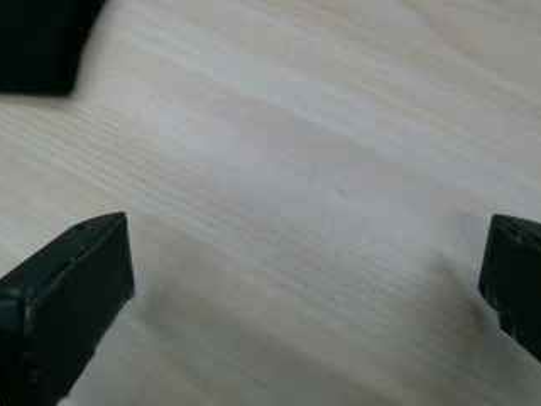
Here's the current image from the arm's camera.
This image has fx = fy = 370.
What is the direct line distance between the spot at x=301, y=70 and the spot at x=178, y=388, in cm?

Roughly 11.0 cm.

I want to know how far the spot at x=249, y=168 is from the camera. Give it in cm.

Roughly 12.0 cm.

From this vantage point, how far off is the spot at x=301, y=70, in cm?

Roughly 13.3 cm.

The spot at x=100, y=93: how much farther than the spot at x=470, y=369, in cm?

Roughly 3.5 cm.

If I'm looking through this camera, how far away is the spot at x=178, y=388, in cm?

Roughly 9.7 cm.

